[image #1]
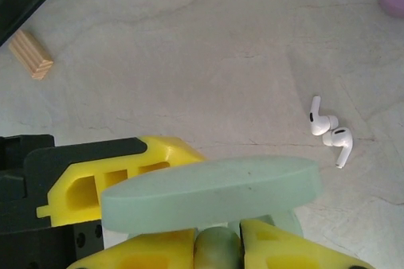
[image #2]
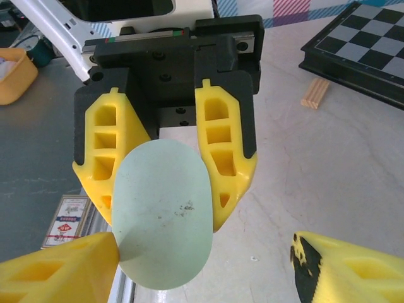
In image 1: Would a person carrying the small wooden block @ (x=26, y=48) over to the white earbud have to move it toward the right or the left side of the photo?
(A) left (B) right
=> (B)
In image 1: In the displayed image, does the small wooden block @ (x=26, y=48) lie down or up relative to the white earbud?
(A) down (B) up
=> (B)
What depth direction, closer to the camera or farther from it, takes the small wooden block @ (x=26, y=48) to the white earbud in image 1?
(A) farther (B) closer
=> (B)
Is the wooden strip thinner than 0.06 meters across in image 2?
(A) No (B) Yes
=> (B)
